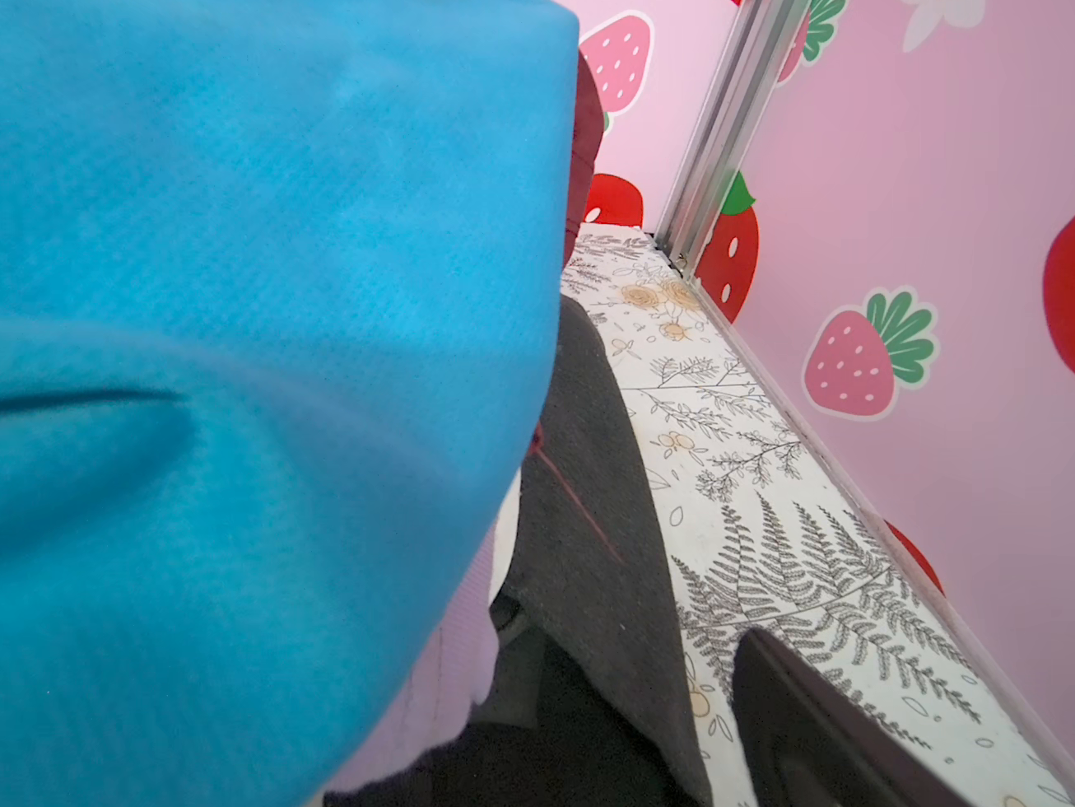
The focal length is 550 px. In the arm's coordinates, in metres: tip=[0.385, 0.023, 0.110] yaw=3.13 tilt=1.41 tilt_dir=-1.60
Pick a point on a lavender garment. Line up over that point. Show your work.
Lavender garment: pixel (425, 717)
Going straight down, the gripper lands at: (439, 730)
Error right in the picture ≈ -0.003 m
Error up in the picture ≈ 0.001 m
Picture right, in the arm's axes = (cos(yaw), sin(yaw)) = (cos(3.13), sin(3.13)) = (-1.000, 0.012)
Picture up, in the arm's axes = (-sin(yaw), cos(yaw)) = (-0.012, -1.000)
Move = error right × picture right + error up × picture up = -0.003 × (-1.000, 0.012) + 0.001 × (-0.012, -1.000) = (0.003, -0.001) m
New position = tip + move = (0.385, 0.023) + (0.003, -0.001) = (0.388, 0.022) m
Distance to move = √(0.003² + (-0.001)²) = 0.003 m
Lined up to begin with (within 0.02 m)? 0.003 < 0.02, so yes
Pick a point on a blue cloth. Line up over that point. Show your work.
Blue cloth: pixel (128, 144)
Going straight down, the gripper lands at: (439, 730)
Error right in the picture ≈ -0.048 m
Error up in the picture ≈ 0.018 m
Picture right, in the arm's axes = (cos(yaw), sin(yaw)) = (cos(3.13), sin(3.13)) = (-1.000, 0.012)
Picture up, in the arm's axes = (-sin(yaw), cos(yaw)) = (-0.012, -1.000)
Move = error right × picture right + error up × picture up = -0.048 × (-1.000, 0.012) + 0.018 × (-0.012, -1.000) = (0.048, -0.019) m
New position = tip + move = (0.385, 0.023) + (0.048, -0.019) = (0.433, 0.004) m
Distance to move = √(0.048² + (-0.019)²) = 0.052 m
Lined up to begin with (within 0.02 m)? 0.052 ≥ 0.02, so no
